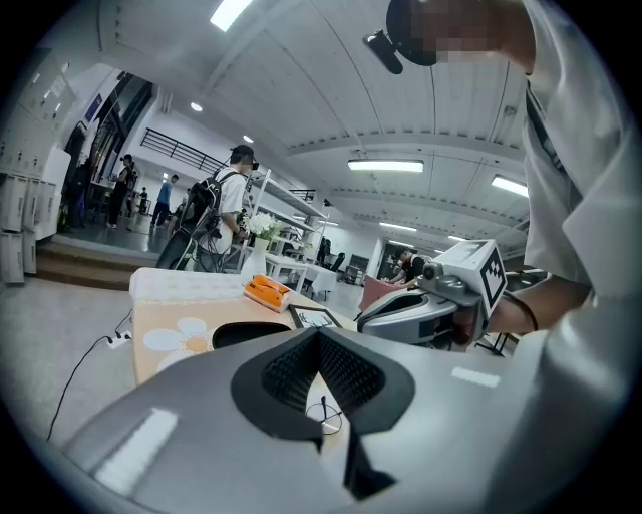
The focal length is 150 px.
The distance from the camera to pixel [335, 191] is 4.37 m.
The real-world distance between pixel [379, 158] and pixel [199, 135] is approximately 7.05 m.
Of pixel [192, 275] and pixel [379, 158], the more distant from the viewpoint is pixel [379, 158].
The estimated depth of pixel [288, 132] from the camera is 2.31 m.
